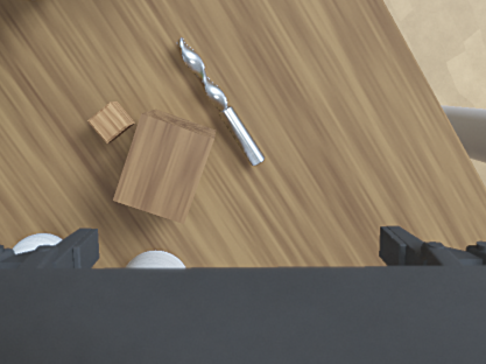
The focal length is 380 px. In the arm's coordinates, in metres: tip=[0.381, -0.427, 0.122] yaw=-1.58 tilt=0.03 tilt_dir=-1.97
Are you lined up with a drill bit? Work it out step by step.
Drill bit: at (223, 105)
Spot straight below the gripper: (232, 170)
Error right in the image ≈ -0.006 m
Error up in the image ≈ 0.047 m
Image right, in the arm's axes = (cos(yaw), sin(yaw)) = (cos(-1.58), sin(-1.58)) = (-0.009, -1.000)
Image up, in the arm's axes = (-sin(yaw), cos(yaw)) = (1.000, -0.009)
Move = error right × image right + error up × image up = -0.006 × (-0.009, -1.000) + 0.047 × (1.000, -0.009) = (0.047, 0.006) m
Goal = tip + move = (0.381, -0.427) + (0.047, 0.006) = (0.428, -0.421) m
Length of the move = √(0.047² + 0.006²) = 0.047 m
Lined up (within 0.02 m)? 0.047 ≥ 0.02, so no
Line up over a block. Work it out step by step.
Block: at (164, 165)
Spot straight below the gripper: (232, 170)
Error right in the image ≈ -0.040 m
Error up in the image ≈ 0.015 m
Image right, in the arm's axes = (cos(yaw), sin(yaw)) = (cos(-1.58), sin(-1.58)) = (-0.009, -1.000)
Image up, in the arm's axes = (-sin(yaw), cos(yaw)) = (1.000, -0.009)
Move = error right × image right + error up × image up = -0.040 × (-0.009, -1.000) + 0.015 × (1.000, -0.009) = (0.015, 0.040) m
Goal = tip + move = (0.381, -0.427) + (0.015, 0.040) = (0.396, -0.387) m
Length of the move = √(0.015² + 0.040²) = 0.043 m
Lined up already (within 0.02 m)? 0.043 ≥ 0.02, so no
